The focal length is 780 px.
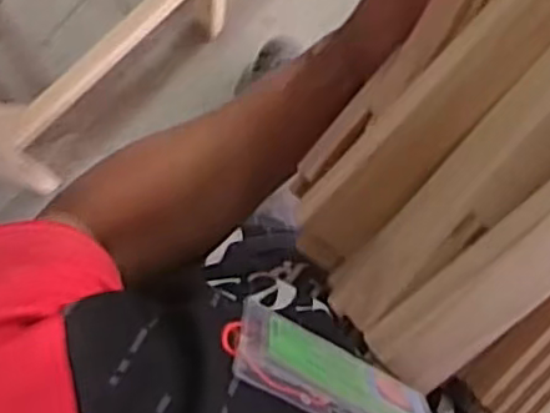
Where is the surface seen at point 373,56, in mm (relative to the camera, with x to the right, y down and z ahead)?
(62, -94, 490)

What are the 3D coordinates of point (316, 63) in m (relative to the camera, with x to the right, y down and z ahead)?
(0.026, -0.091, 0.495)

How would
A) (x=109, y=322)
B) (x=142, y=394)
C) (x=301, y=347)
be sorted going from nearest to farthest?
(x=142, y=394) < (x=109, y=322) < (x=301, y=347)

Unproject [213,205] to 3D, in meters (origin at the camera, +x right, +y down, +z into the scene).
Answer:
(-0.038, -0.001, 0.493)

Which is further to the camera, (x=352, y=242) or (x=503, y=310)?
(x=352, y=242)

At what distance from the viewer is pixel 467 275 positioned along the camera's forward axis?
40.0 cm

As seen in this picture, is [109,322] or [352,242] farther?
[352,242]

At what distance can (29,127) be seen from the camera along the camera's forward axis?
1075mm

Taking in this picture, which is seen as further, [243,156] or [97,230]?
[243,156]

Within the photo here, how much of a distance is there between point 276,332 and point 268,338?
0.013 meters

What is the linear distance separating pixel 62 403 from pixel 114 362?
0.033m

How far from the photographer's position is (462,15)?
1.448ft

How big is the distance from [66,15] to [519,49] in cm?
119.9

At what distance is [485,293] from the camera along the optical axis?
40.2 cm

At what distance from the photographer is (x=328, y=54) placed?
49.7 cm

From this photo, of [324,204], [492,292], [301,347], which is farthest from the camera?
[324,204]

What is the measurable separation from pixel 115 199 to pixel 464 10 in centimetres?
22.5

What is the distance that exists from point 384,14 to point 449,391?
0.231 meters

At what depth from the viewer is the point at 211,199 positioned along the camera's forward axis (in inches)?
19.26

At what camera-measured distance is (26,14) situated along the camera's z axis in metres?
1.488

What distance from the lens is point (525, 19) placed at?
1.396 feet

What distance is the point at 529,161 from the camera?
0.418 meters

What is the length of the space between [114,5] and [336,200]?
1091 mm
